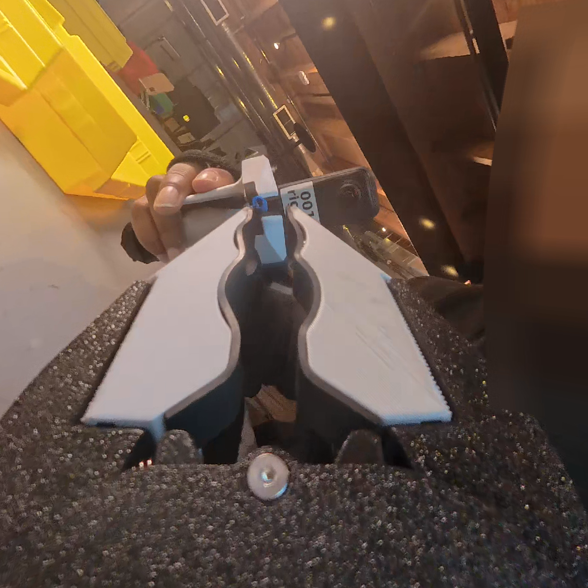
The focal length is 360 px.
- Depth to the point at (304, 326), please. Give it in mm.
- It's 89 mm away.
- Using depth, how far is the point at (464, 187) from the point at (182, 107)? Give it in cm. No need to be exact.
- I'd say 381 cm.
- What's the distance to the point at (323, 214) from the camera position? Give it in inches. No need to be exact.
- Estimated at 12 in.
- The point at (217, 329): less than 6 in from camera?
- yes
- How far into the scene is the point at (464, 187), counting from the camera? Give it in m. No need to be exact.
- It's 4.49 m away.
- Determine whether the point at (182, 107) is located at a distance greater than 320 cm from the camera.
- yes
